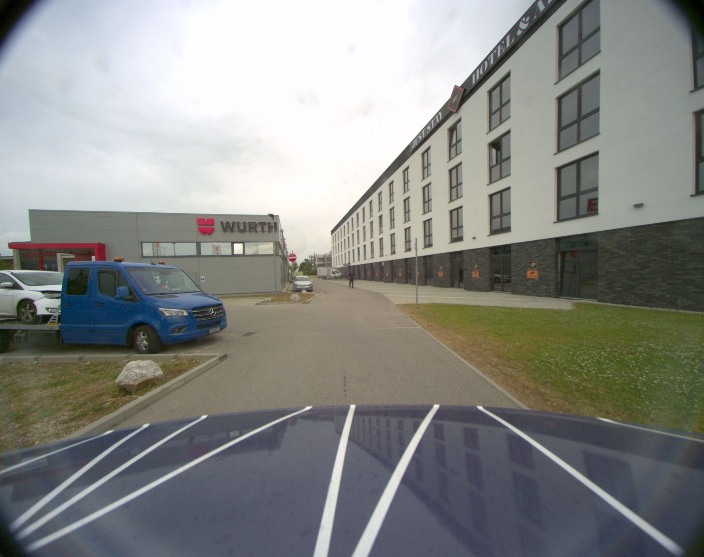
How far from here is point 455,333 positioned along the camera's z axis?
263 inches

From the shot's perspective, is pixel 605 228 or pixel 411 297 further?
pixel 411 297

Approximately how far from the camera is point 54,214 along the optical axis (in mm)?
17334

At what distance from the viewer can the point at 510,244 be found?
14098 mm

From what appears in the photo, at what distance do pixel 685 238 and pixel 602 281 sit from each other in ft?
8.40

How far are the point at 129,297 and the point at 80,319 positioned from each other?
1.39m

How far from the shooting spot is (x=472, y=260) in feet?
56.2

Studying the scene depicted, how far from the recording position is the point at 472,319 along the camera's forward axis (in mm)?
8288

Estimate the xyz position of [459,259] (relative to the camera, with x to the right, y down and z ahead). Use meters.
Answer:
(8.01, -1.61, 18.72)

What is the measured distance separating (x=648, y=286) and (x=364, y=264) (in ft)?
118

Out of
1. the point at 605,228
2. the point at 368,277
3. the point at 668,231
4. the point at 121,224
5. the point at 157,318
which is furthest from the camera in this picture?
the point at 368,277

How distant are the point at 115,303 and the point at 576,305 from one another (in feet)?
50.4

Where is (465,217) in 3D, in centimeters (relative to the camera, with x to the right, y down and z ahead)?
(799, -453, 1758)

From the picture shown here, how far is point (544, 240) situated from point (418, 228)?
1287cm

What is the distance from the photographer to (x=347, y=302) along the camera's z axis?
14473mm

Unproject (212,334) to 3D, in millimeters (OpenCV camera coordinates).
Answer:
(-3646, 1381, 6381)

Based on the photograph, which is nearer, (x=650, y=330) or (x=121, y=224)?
(x=650, y=330)

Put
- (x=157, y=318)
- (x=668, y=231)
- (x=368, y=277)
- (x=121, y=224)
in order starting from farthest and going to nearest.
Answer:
1. (x=368, y=277)
2. (x=121, y=224)
3. (x=668, y=231)
4. (x=157, y=318)

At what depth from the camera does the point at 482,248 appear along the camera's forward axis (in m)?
16.2

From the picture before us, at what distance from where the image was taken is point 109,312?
18.4 feet

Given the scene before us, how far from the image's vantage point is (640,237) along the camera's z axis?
28.9 feet

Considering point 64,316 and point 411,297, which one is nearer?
point 64,316

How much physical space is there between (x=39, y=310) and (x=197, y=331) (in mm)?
3980
